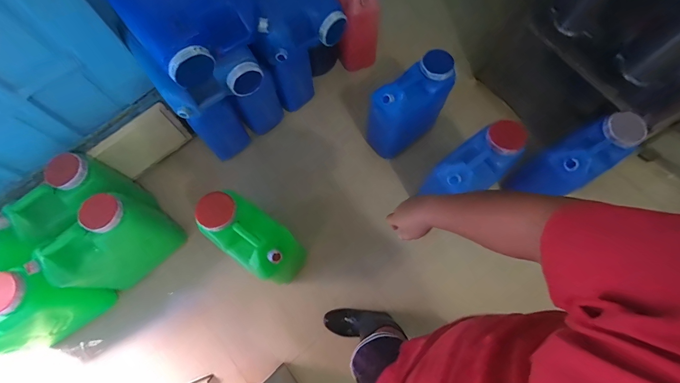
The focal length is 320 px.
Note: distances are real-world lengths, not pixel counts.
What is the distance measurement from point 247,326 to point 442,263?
851 mm

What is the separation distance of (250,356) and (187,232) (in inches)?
23.98

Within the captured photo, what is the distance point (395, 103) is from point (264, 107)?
64.8 centimetres

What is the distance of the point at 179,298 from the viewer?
1.354 metres

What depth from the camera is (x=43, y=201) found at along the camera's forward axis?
1.052 m

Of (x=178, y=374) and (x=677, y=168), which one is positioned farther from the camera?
(x=677, y=168)

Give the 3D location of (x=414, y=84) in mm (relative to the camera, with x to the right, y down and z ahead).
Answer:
(276, -397, 1172)

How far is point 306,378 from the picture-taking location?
1.263 metres

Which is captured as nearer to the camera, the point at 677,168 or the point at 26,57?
the point at 26,57

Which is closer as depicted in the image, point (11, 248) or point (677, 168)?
point (11, 248)

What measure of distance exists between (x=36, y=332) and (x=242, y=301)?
0.684m

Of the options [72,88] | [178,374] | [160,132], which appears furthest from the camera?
[160,132]

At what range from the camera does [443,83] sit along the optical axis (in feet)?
3.922

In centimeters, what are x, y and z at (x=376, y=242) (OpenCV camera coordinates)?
(16.2, 22.7, 141.9)

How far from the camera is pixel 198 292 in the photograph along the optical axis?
1375mm

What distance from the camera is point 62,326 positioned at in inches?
45.71

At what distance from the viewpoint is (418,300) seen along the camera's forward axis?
1.358 metres

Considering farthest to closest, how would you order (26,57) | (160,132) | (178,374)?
(160,132), (178,374), (26,57)

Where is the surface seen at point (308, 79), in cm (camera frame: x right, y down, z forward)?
(-14.3, -51.5, 146.4)

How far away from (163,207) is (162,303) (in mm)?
417

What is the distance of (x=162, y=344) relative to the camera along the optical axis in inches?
49.37

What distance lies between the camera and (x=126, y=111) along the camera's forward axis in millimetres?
1218

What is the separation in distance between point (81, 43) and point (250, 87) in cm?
48.9
